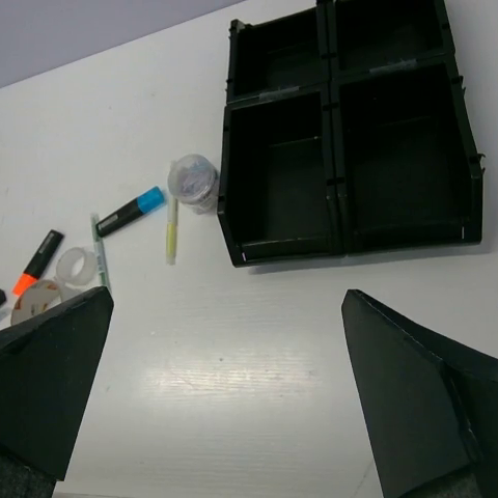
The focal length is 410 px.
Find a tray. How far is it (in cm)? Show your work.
Pixel: (335, 171)
Opposite edges: (223, 139), (467, 115)
Span in pixels = sqrt((467 - 223)^2 + (139 - 115)^2) = 245 px
Actual span: about 23.6 cm
Depth = focal length * actual span / span in pixels = 410 * 23.6 / 245 = 39.5 cm
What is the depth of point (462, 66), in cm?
46.5
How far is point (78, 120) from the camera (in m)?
0.68
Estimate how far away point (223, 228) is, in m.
0.42
